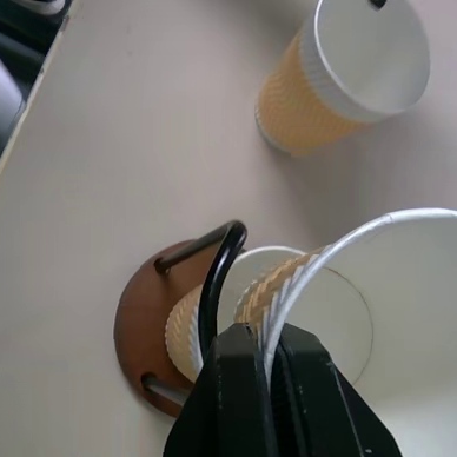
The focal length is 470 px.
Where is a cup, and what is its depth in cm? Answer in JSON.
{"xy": [324, 65], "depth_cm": 21.8}
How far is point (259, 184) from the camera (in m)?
0.290
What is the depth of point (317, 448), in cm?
6.1
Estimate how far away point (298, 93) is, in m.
0.247
